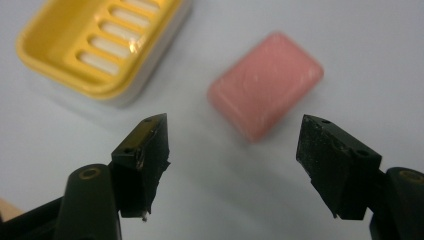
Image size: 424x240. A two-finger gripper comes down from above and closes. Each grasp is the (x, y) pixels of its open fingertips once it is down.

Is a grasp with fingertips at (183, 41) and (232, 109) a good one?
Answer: No

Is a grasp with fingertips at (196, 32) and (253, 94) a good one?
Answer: No

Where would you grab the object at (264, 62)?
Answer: [[228, 62], [296, 125]]

